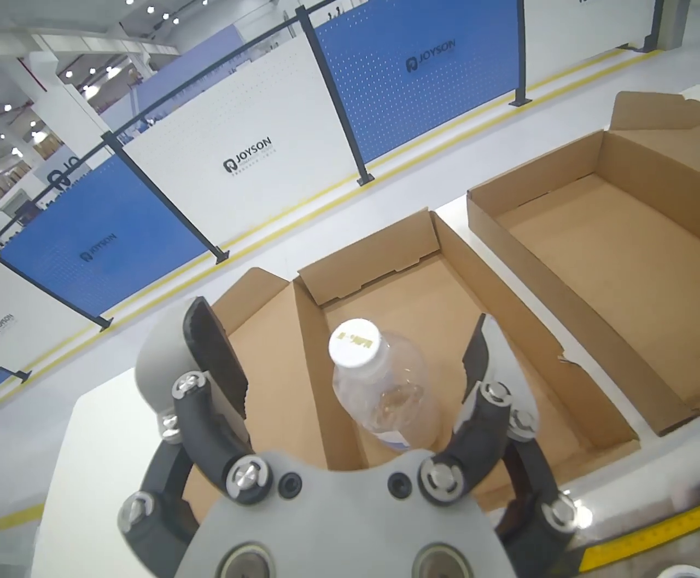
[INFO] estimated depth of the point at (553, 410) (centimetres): 23
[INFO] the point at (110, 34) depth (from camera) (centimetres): 223
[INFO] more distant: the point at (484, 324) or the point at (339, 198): point at (339, 198)
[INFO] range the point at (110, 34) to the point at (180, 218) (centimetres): 215
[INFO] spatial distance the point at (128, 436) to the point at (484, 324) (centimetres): 56
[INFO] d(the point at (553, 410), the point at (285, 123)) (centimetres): 226
